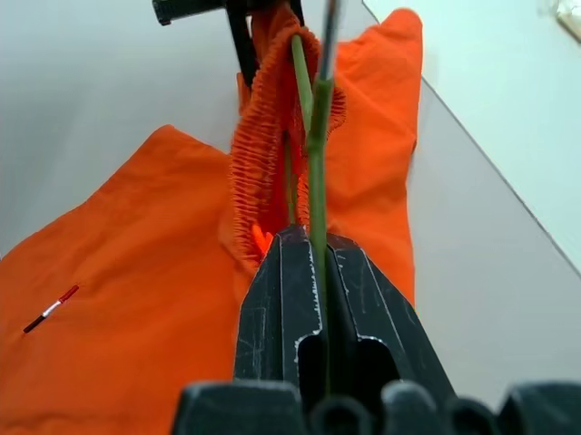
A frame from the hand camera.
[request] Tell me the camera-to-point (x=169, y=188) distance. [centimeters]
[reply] 25.4
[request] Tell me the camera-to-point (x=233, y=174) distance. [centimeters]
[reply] 14.2
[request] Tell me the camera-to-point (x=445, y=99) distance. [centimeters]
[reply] 35.3
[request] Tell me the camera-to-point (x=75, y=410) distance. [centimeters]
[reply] 19.0
